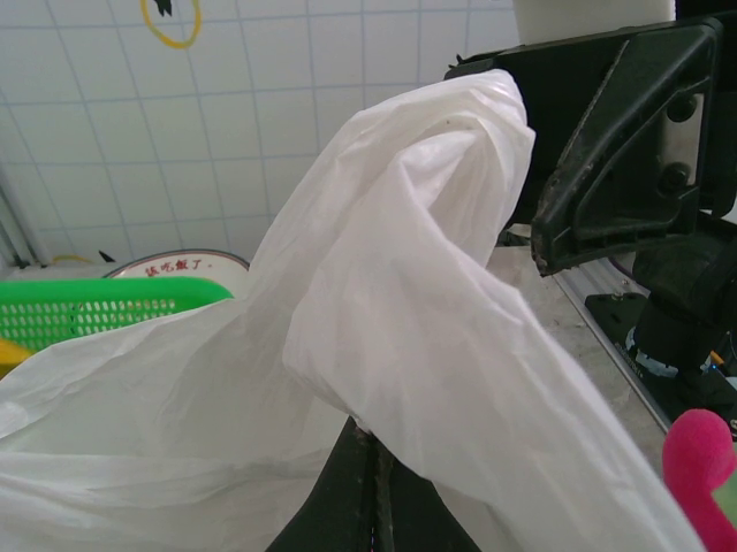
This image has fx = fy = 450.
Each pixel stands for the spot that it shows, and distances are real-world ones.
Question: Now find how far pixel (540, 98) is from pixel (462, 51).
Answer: 460 millimeters

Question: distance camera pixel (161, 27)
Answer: 526 millimeters

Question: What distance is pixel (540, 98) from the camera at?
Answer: 163 millimeters

